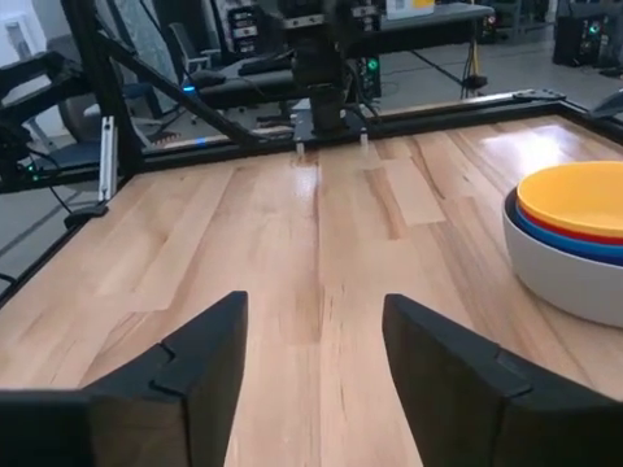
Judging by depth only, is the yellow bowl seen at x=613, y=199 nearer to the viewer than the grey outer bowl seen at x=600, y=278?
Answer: No.
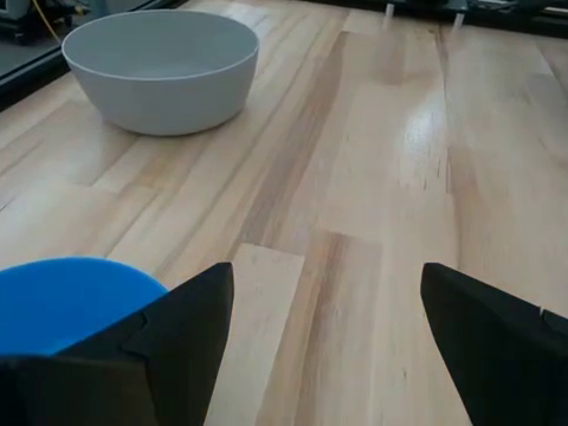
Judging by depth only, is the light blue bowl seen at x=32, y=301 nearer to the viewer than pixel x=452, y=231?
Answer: Yes.
